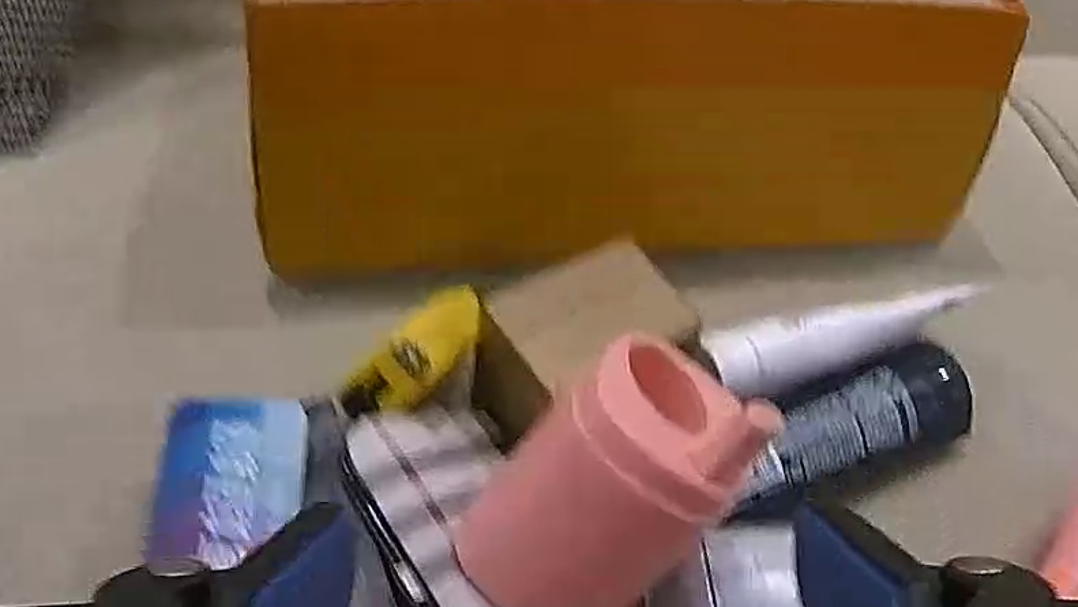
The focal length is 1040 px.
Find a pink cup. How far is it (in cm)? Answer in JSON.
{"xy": [633, 465], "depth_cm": 21.7}
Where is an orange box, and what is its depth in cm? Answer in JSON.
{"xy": [526, 41], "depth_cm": 29.1}
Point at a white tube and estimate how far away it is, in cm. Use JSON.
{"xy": [776, 355], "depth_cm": 30.1}
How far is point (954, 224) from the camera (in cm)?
41.5
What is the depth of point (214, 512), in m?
0.242
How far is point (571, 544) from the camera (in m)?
0.227
